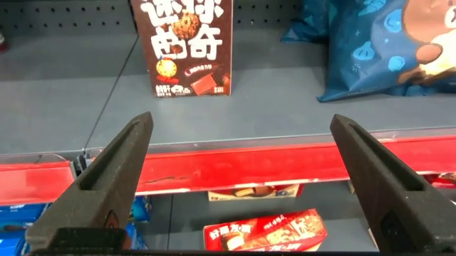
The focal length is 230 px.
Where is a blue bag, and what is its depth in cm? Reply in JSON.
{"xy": [385, 43], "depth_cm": 22.8}
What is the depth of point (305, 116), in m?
0.244
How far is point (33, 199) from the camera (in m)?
0.215
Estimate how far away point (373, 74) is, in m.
0.235
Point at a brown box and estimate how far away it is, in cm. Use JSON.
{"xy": [187, 46], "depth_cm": 23.1}
